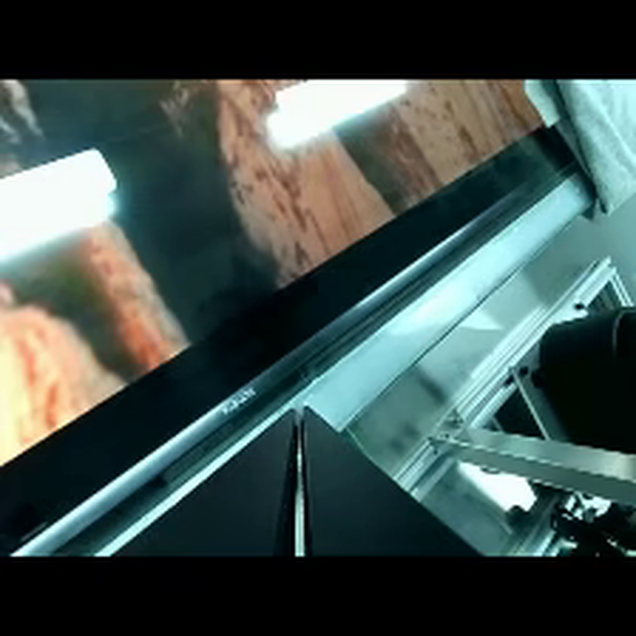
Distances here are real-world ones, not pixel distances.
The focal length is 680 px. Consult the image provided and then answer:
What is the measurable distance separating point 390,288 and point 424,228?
3.17 inches

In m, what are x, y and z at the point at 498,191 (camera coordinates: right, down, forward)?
(0.205, -0.140, 0.692)

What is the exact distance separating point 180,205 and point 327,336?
0.149 meters

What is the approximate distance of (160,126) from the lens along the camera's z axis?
0.459 metres

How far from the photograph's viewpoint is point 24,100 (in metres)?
0.404

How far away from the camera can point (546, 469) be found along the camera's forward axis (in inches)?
15.78

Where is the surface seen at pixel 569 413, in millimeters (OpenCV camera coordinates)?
(243, 75, 606)

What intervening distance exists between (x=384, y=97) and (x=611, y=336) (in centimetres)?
28.2

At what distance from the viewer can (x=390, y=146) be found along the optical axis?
59.8cm

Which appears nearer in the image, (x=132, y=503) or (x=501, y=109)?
(x=132, y=503)

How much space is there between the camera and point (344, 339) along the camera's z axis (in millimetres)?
525

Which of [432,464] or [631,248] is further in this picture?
[631,248]

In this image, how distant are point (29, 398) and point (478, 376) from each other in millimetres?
372

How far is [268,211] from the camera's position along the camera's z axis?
1.644 ft

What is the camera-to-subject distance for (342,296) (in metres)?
0.537

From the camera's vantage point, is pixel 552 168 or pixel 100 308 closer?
pixel 100 308

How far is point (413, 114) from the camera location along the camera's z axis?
62.5 centimetres

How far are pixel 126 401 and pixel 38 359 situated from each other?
2.33 inches

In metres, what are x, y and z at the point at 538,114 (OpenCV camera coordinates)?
(0.267, -0.237, 0.752)

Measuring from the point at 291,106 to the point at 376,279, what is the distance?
0.505 feet

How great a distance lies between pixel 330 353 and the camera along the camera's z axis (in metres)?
0.514
